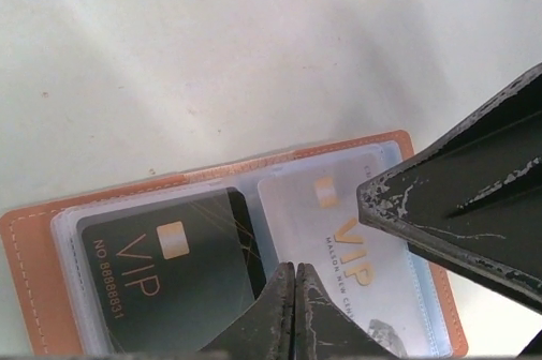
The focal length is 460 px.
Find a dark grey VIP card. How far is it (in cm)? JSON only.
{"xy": [173, 259], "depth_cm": 15.0}
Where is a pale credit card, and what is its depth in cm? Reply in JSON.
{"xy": [360, 259], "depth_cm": 18.0}
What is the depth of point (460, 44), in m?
0.23
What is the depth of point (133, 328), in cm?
14.3
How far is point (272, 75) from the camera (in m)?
0.18
